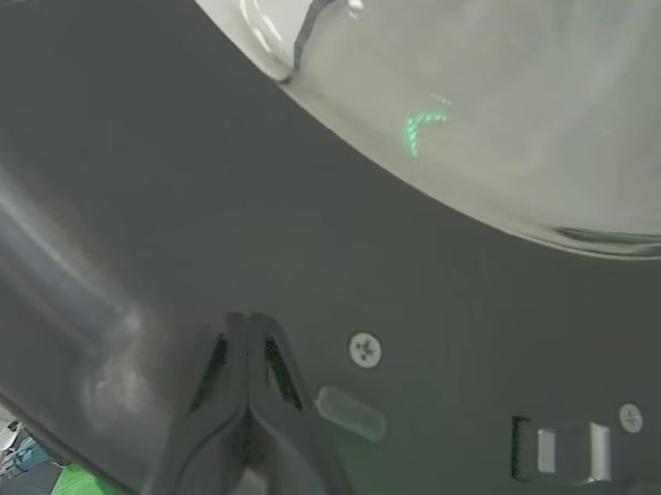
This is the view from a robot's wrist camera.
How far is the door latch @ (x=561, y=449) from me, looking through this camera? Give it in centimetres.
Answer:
Depth: 12.3 centimetres.
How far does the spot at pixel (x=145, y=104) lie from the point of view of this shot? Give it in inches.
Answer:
Estimated at 4.2 inches.
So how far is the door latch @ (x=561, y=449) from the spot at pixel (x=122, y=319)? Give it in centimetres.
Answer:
I get 9.5 centimetres.
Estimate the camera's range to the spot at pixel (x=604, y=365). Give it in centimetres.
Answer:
It's roughly 13.5 centimetres from the lens.
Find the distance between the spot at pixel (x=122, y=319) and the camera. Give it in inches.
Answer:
It's 3.6 inches away.
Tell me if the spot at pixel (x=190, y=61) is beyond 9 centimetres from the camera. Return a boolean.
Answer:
True
